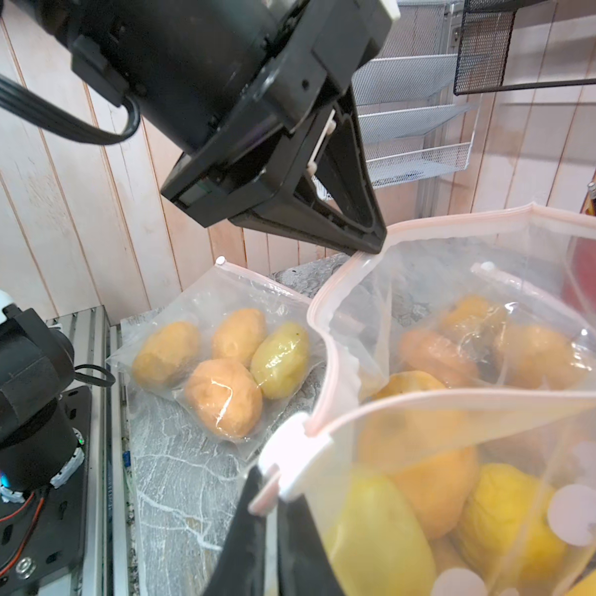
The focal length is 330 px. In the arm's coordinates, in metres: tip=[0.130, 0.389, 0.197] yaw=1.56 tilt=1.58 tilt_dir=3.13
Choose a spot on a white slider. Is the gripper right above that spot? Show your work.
White slider: pixel (294, 452)
Spot straight below the gripper: (276, 484)
Error right in the image ≈ 0.006 m
Error up in the image ≈ -0.006 m, after correcting for the viewing angle (in raw pixels, the point is above the landing spot)
Image right, in the arm's axes = (cos(yaw), sin(yaw)) = (cos(1.56), sin(1.56)) = (0.011, 1.000)
Image up, in the arm's axes = (-sin(yaw), cos(yaw)) = (-1.000, 0.011)
Move = error right × image right + error up × image up = 0.006 × (0.011, 1.000) + (-0.006) × (-1.000, 0.011) = (0.006, 0.006) m
New position = tip + move = (0.130, 0.389) + (0.006, 0.006) = (0.136, 0.395) m
Length of the move = √(0.006² + 0.006²) = 0.008 m
Lined up (within 0.02 m)? 0.008 < 0.02, so yes
